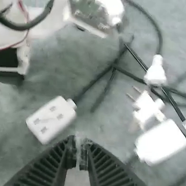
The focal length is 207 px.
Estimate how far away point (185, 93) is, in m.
0.266
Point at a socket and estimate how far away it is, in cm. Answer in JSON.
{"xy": [51, 120], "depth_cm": 23.6}
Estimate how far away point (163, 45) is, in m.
0.290
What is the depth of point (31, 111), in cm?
25.8
